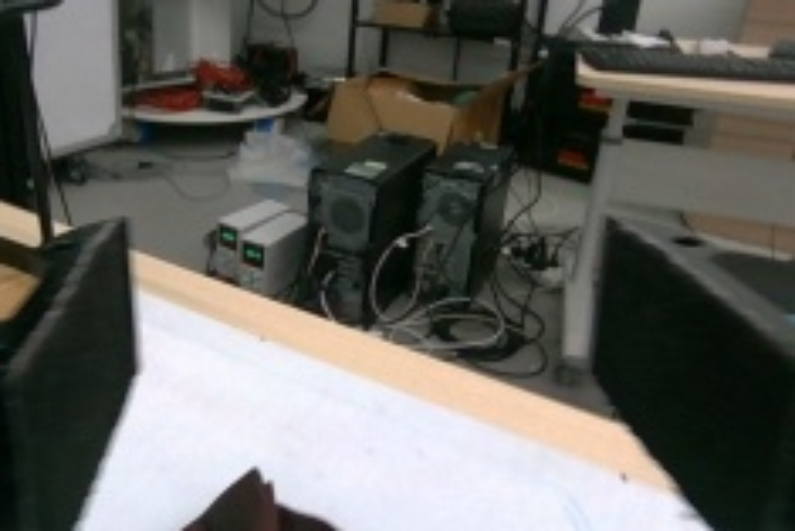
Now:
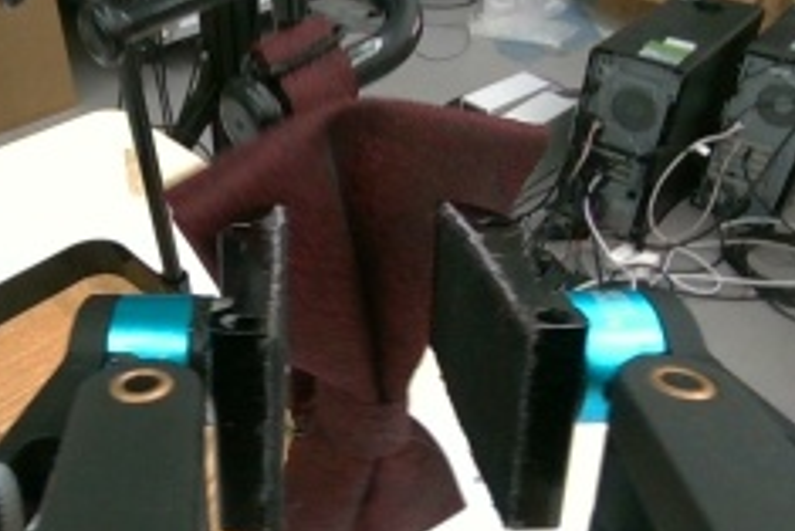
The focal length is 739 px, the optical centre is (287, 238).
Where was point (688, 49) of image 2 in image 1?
[381, 168]
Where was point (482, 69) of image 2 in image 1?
[239, 203]
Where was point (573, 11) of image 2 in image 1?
[314, 160]
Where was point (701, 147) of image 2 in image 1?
[402, 242]
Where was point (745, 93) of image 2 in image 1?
[429, 201]
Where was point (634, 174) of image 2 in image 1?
[355, 268]
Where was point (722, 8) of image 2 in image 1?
[407, 142]
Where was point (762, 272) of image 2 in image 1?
[459, 336]
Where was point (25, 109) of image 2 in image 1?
out of view
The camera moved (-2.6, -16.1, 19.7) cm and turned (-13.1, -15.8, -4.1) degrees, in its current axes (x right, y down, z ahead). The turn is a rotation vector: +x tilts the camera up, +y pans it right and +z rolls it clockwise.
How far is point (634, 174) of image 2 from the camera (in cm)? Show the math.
In image 1: (355, 268)
Lens distortion: small
Without the rotation = (355, 268) rotated by (13.1, 15.8, 4.1) degrees = (579, 106)
Shift in y = 106 - 174 = -68 px
Pixels from centre = 106 - 238 = -132 px
Depth = (focal length * move down - pixels from centre * move ahead) / shift = (739 * (-16.1) - (-132) * 19.7) / (-68) = (-11897.9 - (-2600.4)) / (-68) = -9297.5 / (-68) = 136.7 cm
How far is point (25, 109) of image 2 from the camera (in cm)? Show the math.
In image 1: out of view, so can't triangulate
Estimated depth ~ 191.1 cm
